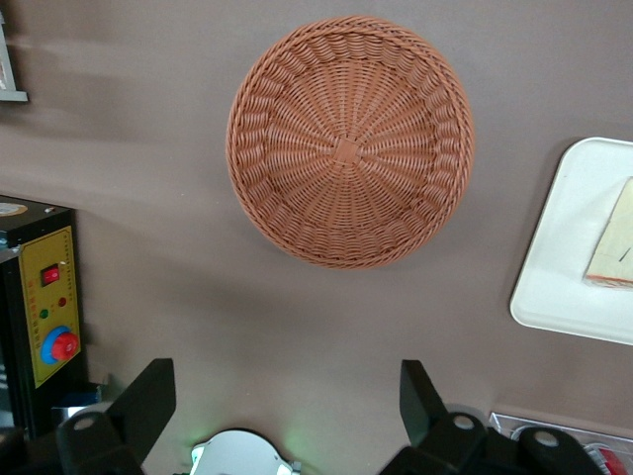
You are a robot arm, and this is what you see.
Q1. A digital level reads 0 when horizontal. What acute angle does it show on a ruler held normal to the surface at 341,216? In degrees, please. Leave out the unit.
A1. 90

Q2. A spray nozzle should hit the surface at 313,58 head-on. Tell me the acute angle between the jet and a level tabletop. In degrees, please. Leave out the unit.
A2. 35

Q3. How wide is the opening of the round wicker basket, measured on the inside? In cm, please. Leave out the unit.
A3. 27.4

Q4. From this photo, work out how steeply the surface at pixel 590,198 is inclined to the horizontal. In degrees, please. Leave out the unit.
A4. 0

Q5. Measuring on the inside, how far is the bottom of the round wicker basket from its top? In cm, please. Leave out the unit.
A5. 4.6

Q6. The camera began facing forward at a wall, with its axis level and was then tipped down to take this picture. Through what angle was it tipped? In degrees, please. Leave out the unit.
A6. 70

